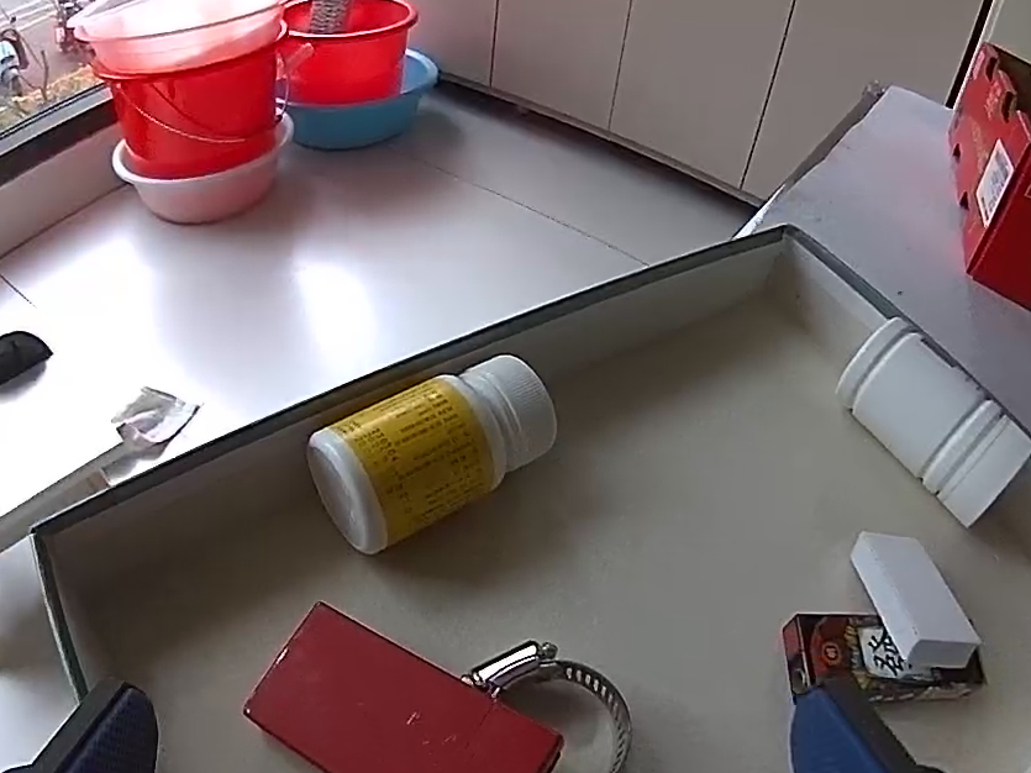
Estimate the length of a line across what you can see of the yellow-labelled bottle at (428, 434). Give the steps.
Physical span ≈ 3.5 cm
Endpoints: (407, 389), (465, 508)
Span in the image = √((465 − 407)² + (508 − 389)²) = 132 px
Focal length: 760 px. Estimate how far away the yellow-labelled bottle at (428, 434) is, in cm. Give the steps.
Distance from the camera = focal length × physical span ÷ span in the image = 760 × 3.5 ÷ 132 = 20.2 cm
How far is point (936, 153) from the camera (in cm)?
44.4
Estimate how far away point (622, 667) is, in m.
0.190
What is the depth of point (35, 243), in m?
1.176
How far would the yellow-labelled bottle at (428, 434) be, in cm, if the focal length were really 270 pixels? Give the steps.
Distance from the camera = focal length × physical span ÷ span in the image = 270 × 3.5 ÷ 132 = 7.2 cm
